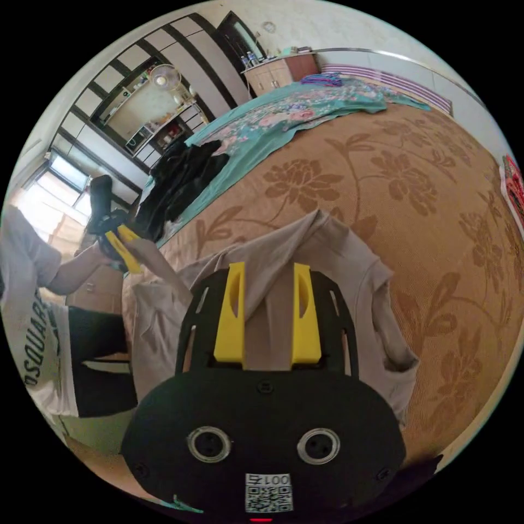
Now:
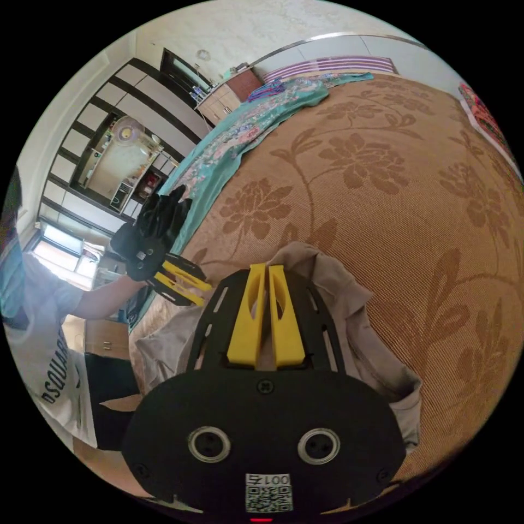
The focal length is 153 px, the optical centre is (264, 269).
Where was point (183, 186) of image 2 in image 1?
[219, 142]
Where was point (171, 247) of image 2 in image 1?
[197, 196]
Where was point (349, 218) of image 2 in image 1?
[387, 220]
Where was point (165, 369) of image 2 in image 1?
[164, 320]
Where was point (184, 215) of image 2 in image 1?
[217, 169]
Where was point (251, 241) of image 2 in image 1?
[296, 212]
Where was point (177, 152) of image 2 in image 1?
[208, 109]
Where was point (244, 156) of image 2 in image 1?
[297, 133]
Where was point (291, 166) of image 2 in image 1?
[344, 159]
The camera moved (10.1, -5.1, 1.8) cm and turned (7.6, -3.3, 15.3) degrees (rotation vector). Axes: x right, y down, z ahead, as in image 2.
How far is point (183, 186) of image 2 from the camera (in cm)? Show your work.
In image 1: (219, 142)
Lens distortion: too large to triangulate
Depth ≈ 81.9 cm
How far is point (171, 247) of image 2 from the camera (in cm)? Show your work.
In image 1: (197, 196)
Lens distortion: too large to triangulate
Depth ≈ 63.1 cm
